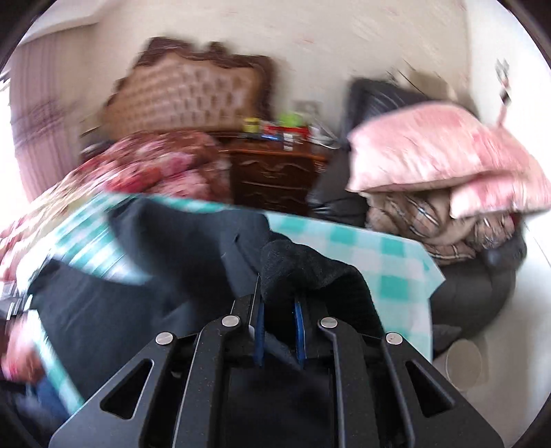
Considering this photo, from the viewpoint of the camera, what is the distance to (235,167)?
43.18 inches

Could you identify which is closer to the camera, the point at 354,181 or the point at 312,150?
the point at 354,181

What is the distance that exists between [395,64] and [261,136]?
3.069 feet

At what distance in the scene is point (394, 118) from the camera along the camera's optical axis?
0.574 meters

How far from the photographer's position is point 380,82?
0.773 m

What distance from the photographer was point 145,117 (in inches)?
58.20

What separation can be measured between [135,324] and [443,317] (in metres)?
0.830

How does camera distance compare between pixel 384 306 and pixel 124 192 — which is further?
pixel 124 192

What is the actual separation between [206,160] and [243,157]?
0.265 meters

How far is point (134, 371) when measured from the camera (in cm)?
4.6

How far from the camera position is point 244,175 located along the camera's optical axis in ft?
3.630

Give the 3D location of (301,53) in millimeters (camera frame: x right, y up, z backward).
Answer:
(149, 1072, -967)

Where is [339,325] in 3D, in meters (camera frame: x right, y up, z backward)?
(0.025, -0.038, -0.076)

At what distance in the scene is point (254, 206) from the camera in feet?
3.931

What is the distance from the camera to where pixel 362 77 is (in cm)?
94.6

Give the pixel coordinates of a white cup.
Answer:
(464, 361)

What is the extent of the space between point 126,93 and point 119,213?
1782mm

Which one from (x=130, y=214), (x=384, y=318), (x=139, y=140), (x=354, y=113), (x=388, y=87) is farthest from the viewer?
(x=139, y=140)
